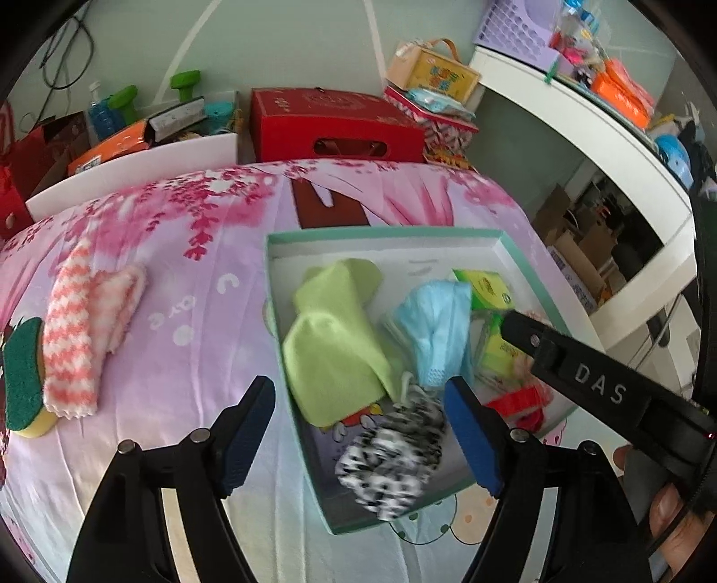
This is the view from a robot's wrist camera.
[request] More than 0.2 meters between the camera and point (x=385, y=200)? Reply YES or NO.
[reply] YES
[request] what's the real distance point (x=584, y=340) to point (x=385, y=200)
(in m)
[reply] It's about 0.347 meters.
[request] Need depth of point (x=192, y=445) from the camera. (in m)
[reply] Estimated at 0.064 meters.
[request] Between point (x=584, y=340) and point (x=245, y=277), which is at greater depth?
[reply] I think point (x=584, y=340).
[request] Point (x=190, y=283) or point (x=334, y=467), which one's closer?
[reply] Should be point (x=334, y=467).
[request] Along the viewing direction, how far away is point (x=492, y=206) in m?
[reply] Close to 0.406 meters.
